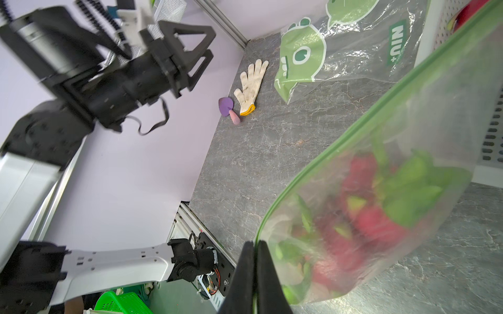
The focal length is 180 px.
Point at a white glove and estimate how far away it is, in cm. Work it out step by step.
Location: (252, 81)
Opposite edges: (240, 115), (256, 60)
Apparent size = √((256 − 240)² + (115 − 60)²) = 57 px
Physical size ≈ 20.9 cm
Depth = focal length × physical size / apparent size = 180 × 20.9 / 57 = 66.0 cm
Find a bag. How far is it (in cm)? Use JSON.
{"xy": [362, 41], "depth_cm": 32.4}
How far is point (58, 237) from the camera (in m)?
0.535
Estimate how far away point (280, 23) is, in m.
0.636
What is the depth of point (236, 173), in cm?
57.9
